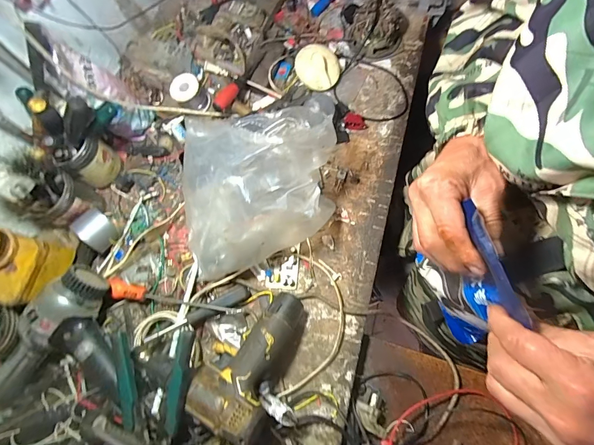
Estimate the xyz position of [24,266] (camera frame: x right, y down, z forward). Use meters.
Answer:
(-0.398, 0.064, 0.479)

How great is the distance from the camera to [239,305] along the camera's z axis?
51.5cm

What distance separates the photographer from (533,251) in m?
0.33

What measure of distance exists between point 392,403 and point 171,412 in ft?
1.02

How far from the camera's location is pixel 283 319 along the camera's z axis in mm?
459

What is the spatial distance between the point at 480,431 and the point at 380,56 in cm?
65.2

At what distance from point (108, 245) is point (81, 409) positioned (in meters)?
0.24

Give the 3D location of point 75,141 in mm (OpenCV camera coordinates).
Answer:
(-356, -131, 527)

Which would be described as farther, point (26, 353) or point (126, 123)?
point (126, 123)

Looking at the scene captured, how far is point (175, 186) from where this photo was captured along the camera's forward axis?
602mm

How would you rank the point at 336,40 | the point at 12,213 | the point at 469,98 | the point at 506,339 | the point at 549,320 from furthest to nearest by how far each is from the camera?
the point at 336,40 → the point at 12,213 → the point at 549,320 → the point at 469,98 → the point at 506,339

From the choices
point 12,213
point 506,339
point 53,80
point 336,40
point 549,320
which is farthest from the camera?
point 336,40

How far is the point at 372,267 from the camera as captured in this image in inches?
20.64

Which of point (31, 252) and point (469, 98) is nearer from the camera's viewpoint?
point (469, 98)

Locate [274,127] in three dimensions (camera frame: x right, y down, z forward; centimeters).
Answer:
(-3.3, -14.0, 48.1)

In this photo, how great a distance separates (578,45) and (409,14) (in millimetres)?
569

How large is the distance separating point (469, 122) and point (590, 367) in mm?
211

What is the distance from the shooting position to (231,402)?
40.2 cm

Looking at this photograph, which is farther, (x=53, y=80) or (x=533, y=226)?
(x=53, y=80)

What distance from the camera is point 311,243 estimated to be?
1.770 ft

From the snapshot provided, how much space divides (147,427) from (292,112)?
1.544 feet

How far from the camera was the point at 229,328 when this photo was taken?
505 millimetres

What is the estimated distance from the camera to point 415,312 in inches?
25.74
